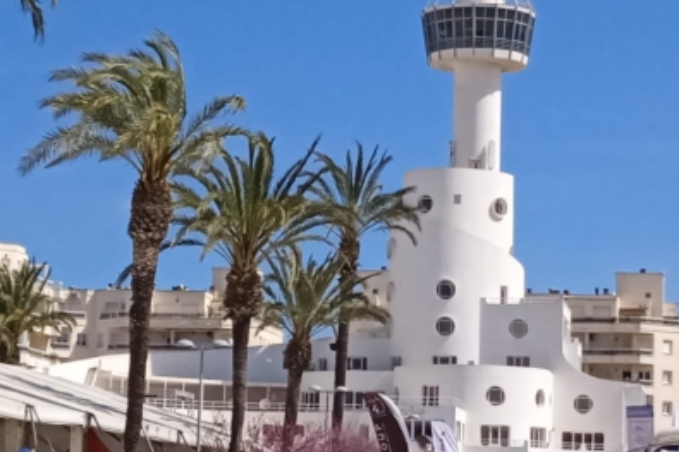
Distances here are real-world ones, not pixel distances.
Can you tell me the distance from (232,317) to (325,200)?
44.0ft

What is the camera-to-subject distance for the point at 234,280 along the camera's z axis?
44171mm

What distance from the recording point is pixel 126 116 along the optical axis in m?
36.8

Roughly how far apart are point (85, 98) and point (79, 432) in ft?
40.4

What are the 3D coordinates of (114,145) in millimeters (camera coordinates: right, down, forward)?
(-4722, -1696, 36917)

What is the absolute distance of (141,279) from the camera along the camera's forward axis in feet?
123

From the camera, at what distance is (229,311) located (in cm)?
4552

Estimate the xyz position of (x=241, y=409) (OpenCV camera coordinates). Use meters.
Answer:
(-2.57, 4.84, 46.13)

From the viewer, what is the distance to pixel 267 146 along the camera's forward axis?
4453 centimetres

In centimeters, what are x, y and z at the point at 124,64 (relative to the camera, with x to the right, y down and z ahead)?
(-465, -350, 3808)

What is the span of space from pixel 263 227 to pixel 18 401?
7591 mm

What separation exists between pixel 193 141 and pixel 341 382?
27050mm

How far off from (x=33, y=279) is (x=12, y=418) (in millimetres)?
26137

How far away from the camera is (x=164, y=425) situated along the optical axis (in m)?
50.9

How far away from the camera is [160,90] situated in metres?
37.6

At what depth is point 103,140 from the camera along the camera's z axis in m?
37.4

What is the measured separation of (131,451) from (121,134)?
262 inches

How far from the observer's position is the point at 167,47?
39.3 meters
